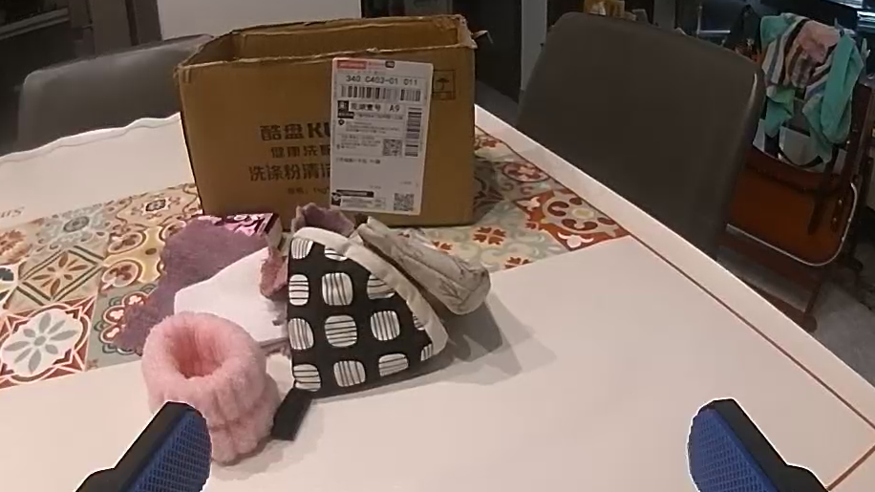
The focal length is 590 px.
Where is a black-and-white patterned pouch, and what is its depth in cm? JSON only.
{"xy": [359, 327], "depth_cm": 31.8}
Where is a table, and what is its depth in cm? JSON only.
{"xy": [536, 437], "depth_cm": 29.4}
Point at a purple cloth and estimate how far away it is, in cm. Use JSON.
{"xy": [197, 257], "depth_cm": 41.1}
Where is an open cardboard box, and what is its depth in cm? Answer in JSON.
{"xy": [321, 132], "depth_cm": 44.0}
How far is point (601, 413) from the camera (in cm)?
30.6
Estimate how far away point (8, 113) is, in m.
2.82
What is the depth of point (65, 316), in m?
0.38
